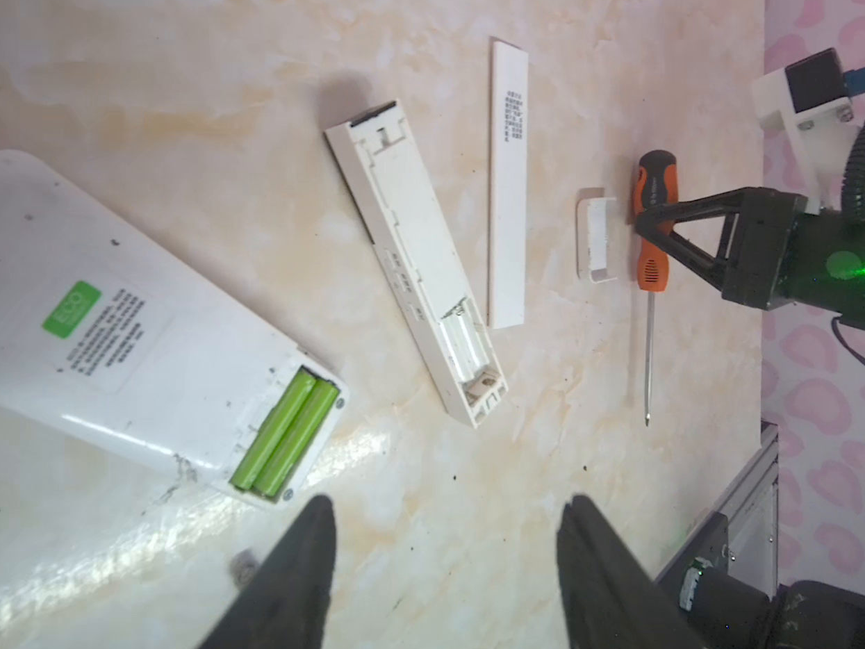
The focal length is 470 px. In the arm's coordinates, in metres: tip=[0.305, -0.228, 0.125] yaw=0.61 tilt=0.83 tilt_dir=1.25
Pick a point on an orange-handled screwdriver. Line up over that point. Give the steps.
Orange-handled screwdriver: pixel (656, 171)
Going straight down, the gripper lands at: (256, 403)
Gap right in the image ≈ 0.290 m
Gap up in the image ≈ 0.107 m
Image right, in the arm's axes = (cos(yaw), sin(yaw)) = (cos(0.61), sin(0.61)) = (0.820, 0.573)
Image up, in the arm's axes = (-sin(yaw), cos(yaw)) = (-0.573, 0.820)
Move = gap right * image right + gap up * image up = 0.290 * (0.820, 0.573) + 0.107 * (-0.573, 0.820) = (0.176, 0.254) m
Goal = tip + move = (0.305, -0.228) + (0.176, 0.254) = (0.481, 0.026) m
Length of the move = sqrt(0.176^2 + 0.254^2) = 0.309 m
Lined up before the move (within 0.02 m)? 0.309 >= 0.02, so no
